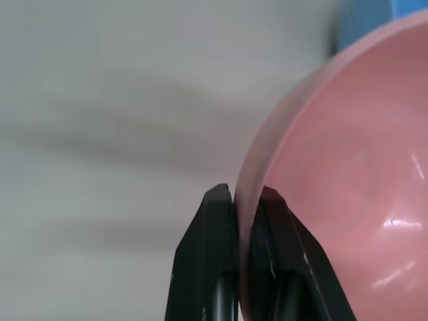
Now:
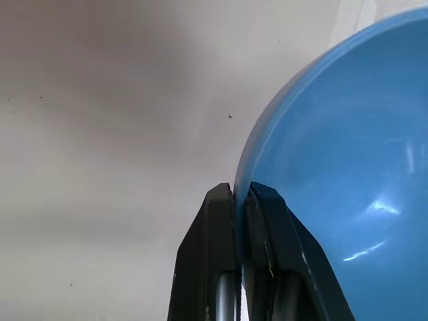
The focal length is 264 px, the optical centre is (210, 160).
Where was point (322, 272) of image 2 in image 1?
on the gripper
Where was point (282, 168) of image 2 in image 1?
[373, 24]
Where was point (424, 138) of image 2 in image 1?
out of view
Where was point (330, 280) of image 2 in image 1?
on the gripper
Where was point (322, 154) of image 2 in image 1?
[398, 10]
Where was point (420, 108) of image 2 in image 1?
out of view
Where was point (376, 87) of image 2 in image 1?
out of view
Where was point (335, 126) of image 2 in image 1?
out of view
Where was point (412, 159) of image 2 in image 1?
out of view
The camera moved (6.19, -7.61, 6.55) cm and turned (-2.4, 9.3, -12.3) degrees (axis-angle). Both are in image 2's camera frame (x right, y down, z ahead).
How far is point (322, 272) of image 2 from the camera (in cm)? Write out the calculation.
In image 1: it moves with the camera, so can't triangulate
Depth: about 6.0 cm
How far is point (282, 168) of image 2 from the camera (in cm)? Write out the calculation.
In image 1: (373, 24)
Lens distortion: small
Corrected for the turn = (373, 24) rotated by (2.4, -9.3, 12.3) degrees = (345, 54)
Shift in y = 54 - 168 = -114 px
Pixels from centre = 54 - 160 = -106 px
Depth = (focal length * move down - pixels from centre * move ahead) / shift = (264 * (-7.61) - (-106) * 6.55) / (-114) = (-2009.04 - (-694.3)) / (-114) = -1314.74 / (-114) = 11.5 cm
